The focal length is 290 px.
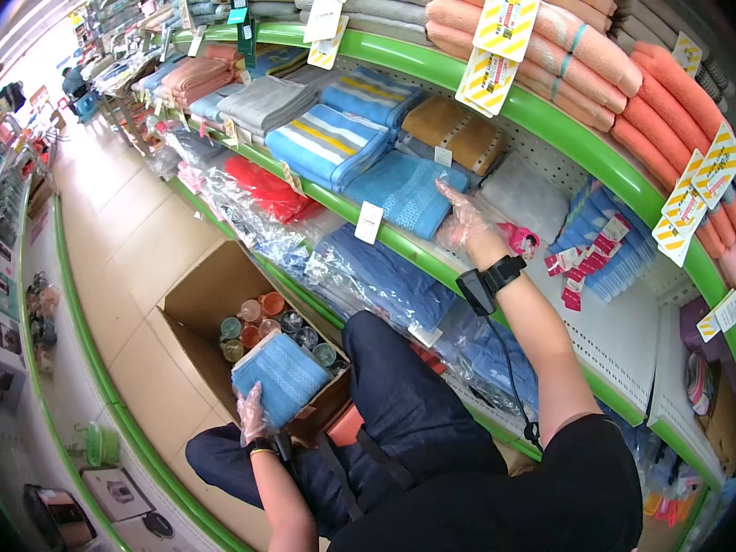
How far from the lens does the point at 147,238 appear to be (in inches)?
51.13

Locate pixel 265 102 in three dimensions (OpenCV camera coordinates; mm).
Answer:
(-220, -373, 500)

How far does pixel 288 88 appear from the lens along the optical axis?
525 mm

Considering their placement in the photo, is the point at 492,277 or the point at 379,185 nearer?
the point at 492,277

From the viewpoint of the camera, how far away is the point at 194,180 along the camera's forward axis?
3.844 ft

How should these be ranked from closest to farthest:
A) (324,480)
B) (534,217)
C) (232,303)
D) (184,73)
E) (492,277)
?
(492,277) < (324,480) < (534,217) < (184,73) < (232,303)

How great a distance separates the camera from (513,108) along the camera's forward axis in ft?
0.647

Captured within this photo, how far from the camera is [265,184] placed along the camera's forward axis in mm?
797

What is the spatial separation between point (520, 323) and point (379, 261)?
406mm

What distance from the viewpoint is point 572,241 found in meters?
0.441

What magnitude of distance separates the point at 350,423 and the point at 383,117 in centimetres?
65.5

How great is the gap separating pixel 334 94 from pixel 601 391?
832 mm

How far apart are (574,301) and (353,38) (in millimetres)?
563

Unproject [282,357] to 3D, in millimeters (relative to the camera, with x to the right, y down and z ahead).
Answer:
(-200, 191, 629)

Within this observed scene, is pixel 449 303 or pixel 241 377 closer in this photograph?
pixel 241 377

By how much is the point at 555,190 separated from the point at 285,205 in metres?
0.695

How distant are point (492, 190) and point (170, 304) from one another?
894 mm

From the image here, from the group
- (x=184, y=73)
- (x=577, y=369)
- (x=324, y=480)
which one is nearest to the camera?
(x=577, y=369)

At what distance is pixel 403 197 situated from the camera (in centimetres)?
47.2

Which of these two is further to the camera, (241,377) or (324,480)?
(241,377)

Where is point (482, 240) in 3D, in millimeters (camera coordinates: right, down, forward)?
(166, -51, 386)

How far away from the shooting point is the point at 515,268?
1.215 feet

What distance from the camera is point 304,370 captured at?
0.612m
